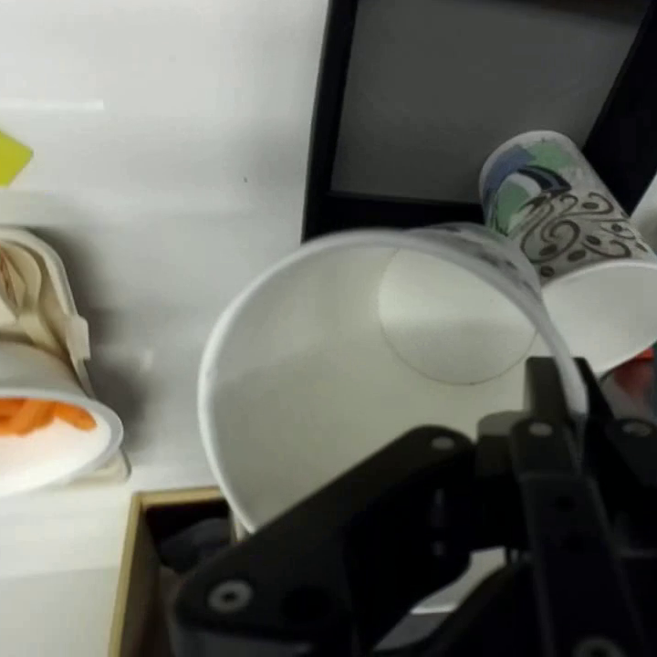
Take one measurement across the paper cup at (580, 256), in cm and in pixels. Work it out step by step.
Actual size ≈ 13.5 cm
Edge pixels: (496, 148), (649, 345)
Size in pixels = √((649 − 496)² + (345 − 148)²) = 249 px
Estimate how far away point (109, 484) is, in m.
0.525
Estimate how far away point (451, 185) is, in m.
0.384
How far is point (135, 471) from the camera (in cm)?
52.4
